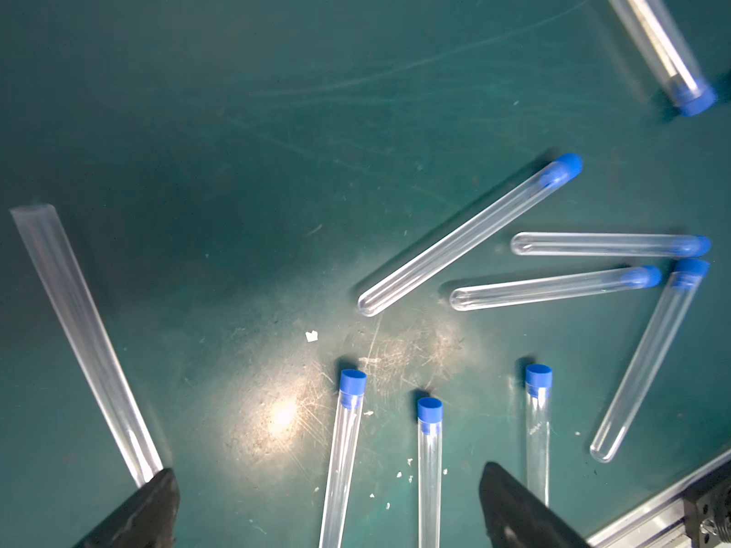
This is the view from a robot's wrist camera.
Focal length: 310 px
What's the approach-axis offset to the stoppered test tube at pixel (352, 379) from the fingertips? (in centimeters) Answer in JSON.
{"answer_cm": 7.8}

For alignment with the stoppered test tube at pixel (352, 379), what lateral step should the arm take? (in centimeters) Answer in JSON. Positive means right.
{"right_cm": 1.4}

